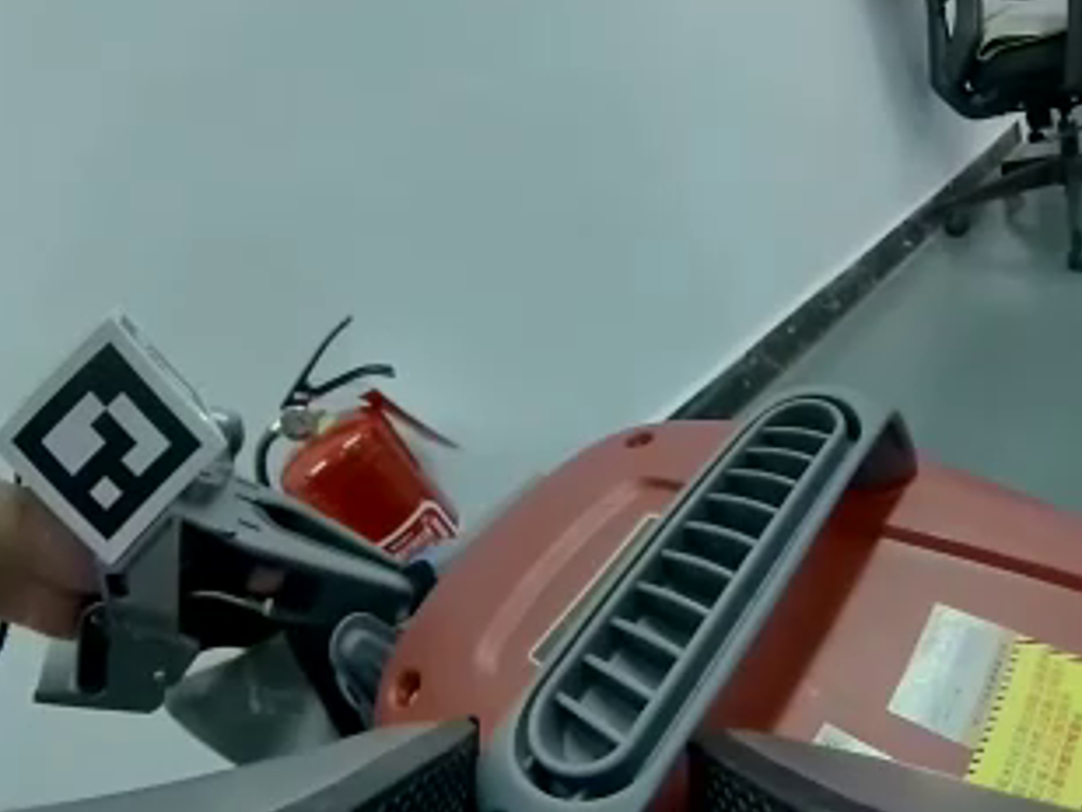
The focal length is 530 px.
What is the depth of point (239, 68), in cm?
41.1
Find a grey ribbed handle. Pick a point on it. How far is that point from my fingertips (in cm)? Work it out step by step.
Where the fingertips would meet: at (548, 718), depth ≈ 10.7 cm
Grey ribbed handle: at (688, 561), depth ≈ 9.8 cm
Forward = object depth - fingertip depth = 9.8 - 10.7 = -0.9 cm
Right of the fingertips ≈ 2.7 cm
Down from the fingertips ≈ -3.6 cm
Total distance = √(forward² + right² + down²) = √((-0.9)² + 2.7² + (-3.6)²) = 4.6 cm
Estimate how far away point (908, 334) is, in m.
0.936
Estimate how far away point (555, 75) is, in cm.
59.4
